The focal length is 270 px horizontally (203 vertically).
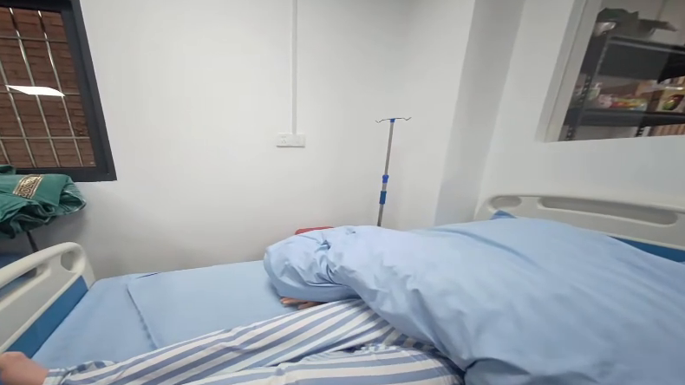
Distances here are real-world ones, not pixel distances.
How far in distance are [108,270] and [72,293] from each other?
3.489 ft

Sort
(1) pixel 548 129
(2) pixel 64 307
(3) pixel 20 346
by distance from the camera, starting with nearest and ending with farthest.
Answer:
(3) pixel 20 346 < (2) pixel 64 307 < (1) pixel 548 129

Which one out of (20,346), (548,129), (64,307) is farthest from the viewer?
(548,129)

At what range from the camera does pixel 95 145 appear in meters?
1.179

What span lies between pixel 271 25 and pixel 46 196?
1.536 metres

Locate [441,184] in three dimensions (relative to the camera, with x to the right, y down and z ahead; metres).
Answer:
(0.520, -0.047, 1.690)

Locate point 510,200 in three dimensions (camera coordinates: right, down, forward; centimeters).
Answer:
(84.4, 7.6, 167.7)

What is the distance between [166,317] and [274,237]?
3.353 ft

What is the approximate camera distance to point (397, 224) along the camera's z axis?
181.2 cm

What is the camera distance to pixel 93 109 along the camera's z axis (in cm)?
112.8

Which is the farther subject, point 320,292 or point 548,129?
point 548,129

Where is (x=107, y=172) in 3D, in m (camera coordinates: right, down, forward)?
(-1.230, -0.151, 1.192)

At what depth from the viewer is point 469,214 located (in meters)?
1.832

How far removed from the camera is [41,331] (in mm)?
500

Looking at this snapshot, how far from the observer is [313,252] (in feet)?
2.569

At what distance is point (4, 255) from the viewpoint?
2.988ft

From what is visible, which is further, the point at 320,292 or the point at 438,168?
the point at 438,168

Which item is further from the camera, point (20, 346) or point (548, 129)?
point (548, 129)

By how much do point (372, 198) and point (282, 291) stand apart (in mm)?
1082

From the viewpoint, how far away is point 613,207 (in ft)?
4.926

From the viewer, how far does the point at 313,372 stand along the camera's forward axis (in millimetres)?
353

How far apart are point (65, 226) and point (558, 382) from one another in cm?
197.8

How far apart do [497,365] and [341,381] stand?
217 mm
